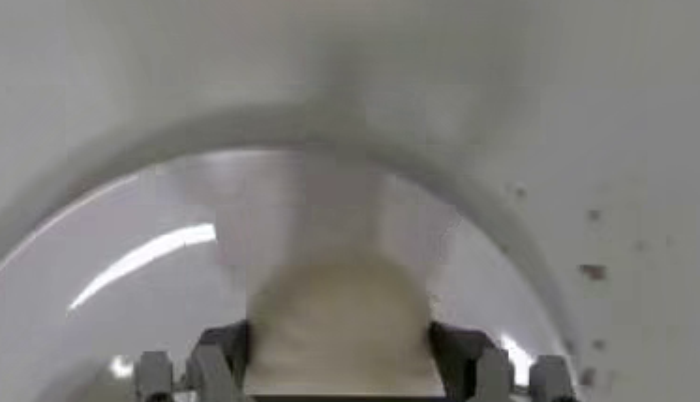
The point at (608, 233) — depth in inches?
Maybe 13.3 in.
What depth would a depth sensor at the camera report for the flat white round plate at (64, 314) in inches?
Close to 10.6 in.
Estimate how far from the lens the point at (466, 76) is. In inches, please.
About 12.6 in.
Distance of the point at (533, 325) from the lens in inches?
Looks like 12.0 in.
